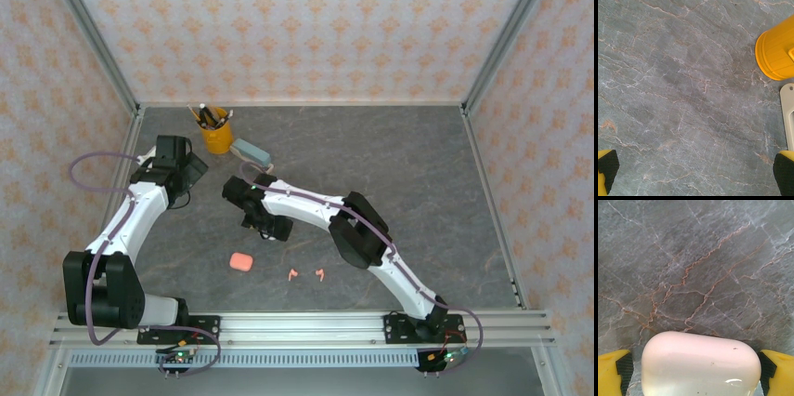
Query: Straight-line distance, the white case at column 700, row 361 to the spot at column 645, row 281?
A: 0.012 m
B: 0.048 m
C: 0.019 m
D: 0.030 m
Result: B
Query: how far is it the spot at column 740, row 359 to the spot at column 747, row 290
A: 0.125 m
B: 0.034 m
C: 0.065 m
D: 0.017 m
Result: B
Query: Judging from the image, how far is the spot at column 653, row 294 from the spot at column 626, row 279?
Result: 0.016 m
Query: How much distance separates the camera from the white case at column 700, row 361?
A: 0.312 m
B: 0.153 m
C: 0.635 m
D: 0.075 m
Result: D
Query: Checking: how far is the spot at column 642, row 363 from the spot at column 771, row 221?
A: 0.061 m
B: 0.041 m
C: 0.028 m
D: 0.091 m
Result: D
